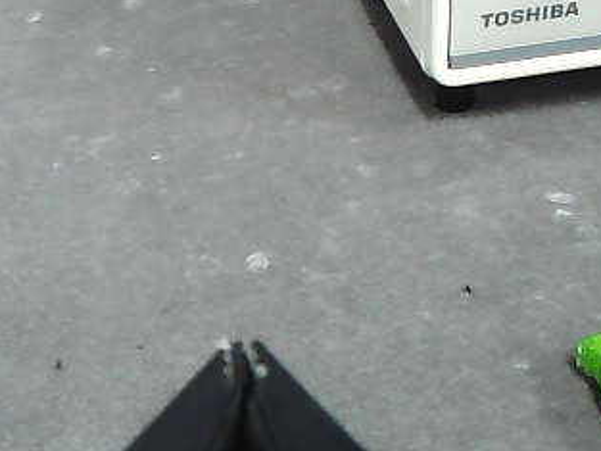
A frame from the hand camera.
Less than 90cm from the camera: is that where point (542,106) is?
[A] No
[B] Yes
B

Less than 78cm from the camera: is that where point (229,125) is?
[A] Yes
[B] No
A

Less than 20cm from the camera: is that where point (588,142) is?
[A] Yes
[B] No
B

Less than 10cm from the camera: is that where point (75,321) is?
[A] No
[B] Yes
A

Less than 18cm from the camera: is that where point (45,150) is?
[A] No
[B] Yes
A

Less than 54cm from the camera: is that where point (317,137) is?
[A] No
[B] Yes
B

